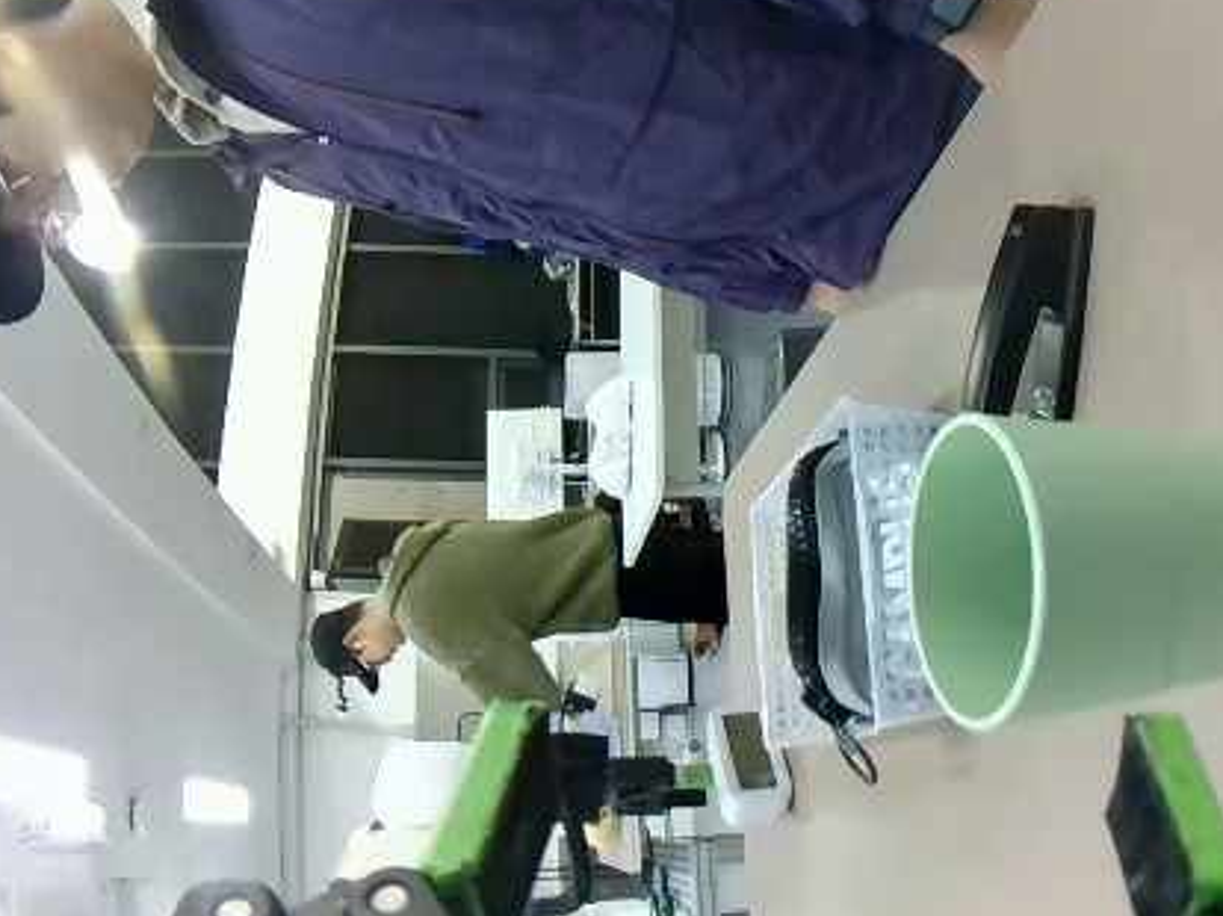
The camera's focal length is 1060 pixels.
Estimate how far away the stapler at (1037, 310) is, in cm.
54.5
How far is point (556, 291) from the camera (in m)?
5.425
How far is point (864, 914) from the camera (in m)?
0.822
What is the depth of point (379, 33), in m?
0.652
